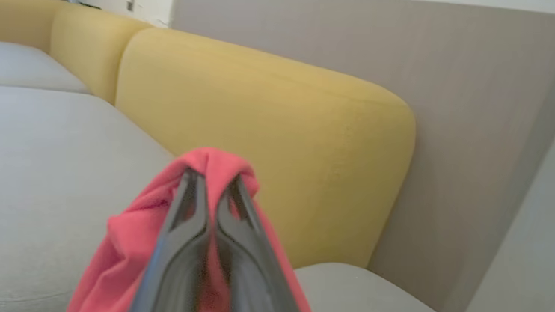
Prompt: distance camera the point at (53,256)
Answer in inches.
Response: Its depth is about 19.3 in.

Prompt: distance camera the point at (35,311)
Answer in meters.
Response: Maybe 0.441 m.

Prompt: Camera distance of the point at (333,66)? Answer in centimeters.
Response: Around 109.0 cm.

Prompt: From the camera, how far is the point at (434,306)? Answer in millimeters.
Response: Approximately 911 mm.

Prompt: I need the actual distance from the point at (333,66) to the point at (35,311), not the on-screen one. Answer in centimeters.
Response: It comes to 93.2 cm.

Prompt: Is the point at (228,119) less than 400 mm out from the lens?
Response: no

